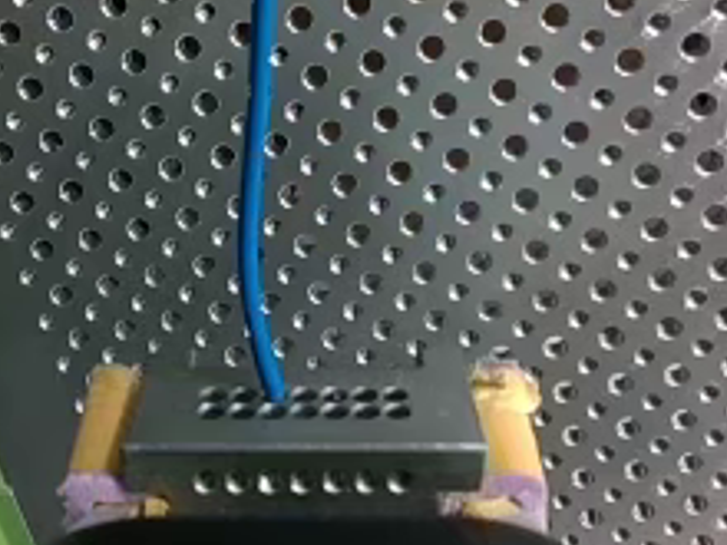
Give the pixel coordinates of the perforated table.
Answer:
(662, 166)

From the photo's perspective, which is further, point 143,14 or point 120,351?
point 120,351

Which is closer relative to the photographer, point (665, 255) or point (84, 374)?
point (665, 255)

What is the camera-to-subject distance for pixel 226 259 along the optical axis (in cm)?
36.6

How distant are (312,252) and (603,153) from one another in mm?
107

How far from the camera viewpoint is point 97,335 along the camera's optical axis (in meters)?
0.38

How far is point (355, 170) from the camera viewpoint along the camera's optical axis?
1.146 ft

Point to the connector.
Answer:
(302, 450)

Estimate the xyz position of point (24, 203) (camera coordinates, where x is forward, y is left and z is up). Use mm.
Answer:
(367, 128, 26)

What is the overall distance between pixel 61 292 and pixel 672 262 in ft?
0.75

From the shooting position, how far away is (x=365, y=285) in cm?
37.1

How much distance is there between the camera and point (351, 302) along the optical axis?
371 millimetres

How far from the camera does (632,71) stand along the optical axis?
333 millimetres

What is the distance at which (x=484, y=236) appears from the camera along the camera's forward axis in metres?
0.36

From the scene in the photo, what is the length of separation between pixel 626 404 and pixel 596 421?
0.042ft

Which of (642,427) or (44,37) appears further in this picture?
(642,427)

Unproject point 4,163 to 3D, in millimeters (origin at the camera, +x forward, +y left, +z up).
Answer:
(357, 131, 40)

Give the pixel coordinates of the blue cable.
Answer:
(252, 166)

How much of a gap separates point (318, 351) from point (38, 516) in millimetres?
152

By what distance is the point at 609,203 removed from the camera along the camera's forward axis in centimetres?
35.0
